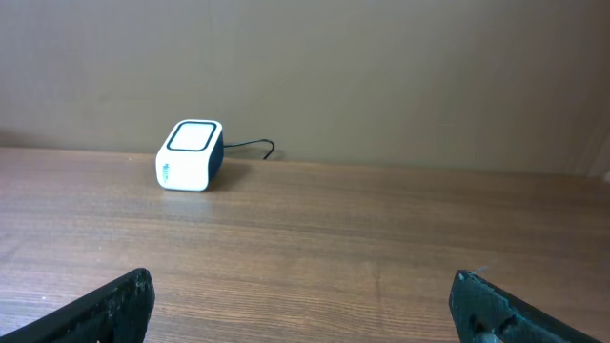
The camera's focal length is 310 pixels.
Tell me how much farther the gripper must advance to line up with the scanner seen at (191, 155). 39 cm
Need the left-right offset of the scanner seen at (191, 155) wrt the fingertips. 18 cm to the left
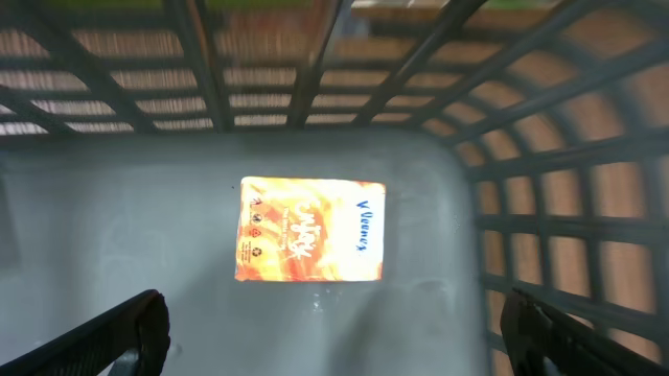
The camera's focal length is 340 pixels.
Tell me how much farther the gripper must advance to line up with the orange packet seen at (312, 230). 8 cm
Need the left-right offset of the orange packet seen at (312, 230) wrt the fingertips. 1 cm to the left
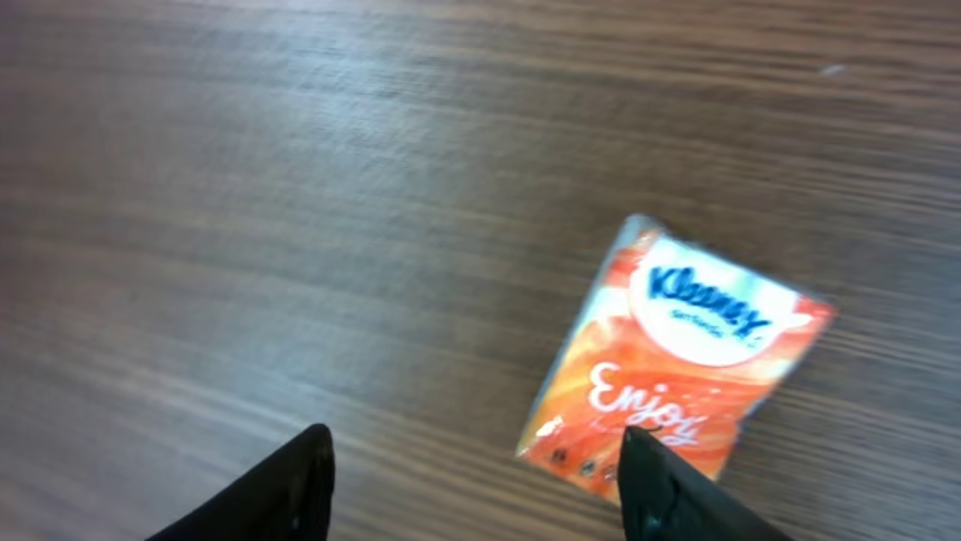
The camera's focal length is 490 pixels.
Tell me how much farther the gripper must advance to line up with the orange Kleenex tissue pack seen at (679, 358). 3 cm
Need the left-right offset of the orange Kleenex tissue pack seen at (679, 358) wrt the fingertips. 5 cm to the right
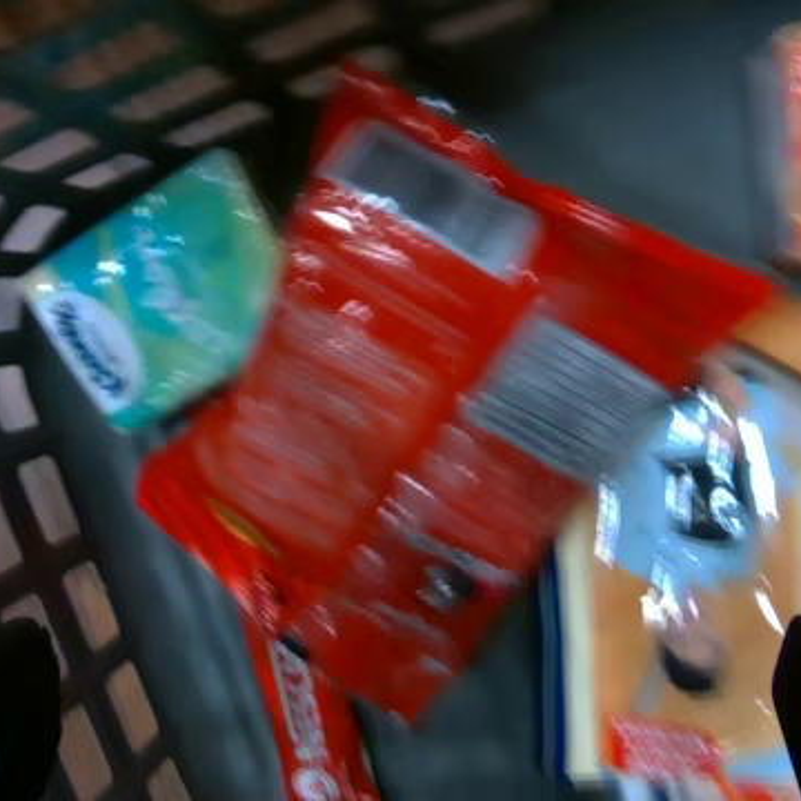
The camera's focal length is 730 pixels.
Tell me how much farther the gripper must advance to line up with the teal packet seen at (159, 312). 11 cm
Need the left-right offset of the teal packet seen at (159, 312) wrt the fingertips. 7 cm to the left
